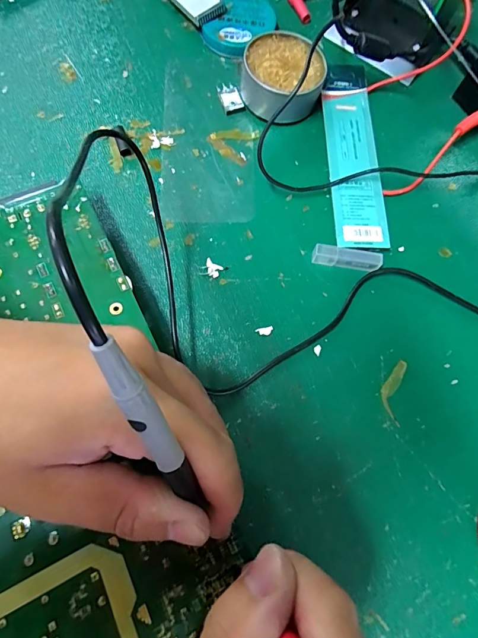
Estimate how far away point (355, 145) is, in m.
0.291
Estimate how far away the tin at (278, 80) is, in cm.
30.1
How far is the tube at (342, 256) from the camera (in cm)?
27.0
